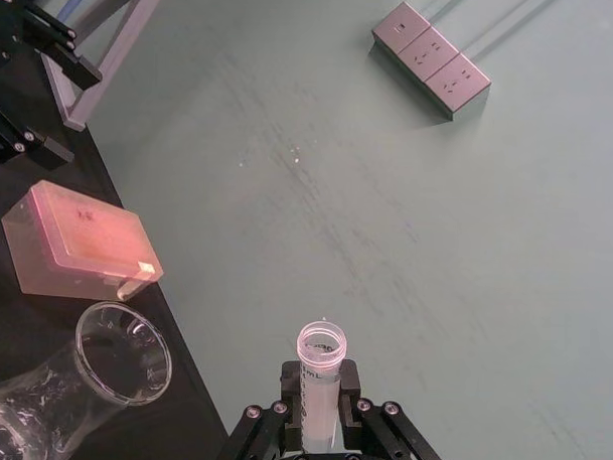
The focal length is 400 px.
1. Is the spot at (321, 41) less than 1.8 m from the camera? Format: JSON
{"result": true}
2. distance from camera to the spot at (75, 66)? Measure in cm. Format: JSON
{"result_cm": 26.6}
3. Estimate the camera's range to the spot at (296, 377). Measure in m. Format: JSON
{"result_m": 0.147}
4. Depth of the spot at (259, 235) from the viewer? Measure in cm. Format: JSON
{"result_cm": 84.3}
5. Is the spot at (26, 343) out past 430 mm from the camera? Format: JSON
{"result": false}
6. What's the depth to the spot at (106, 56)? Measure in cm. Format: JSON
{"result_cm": 50.8}
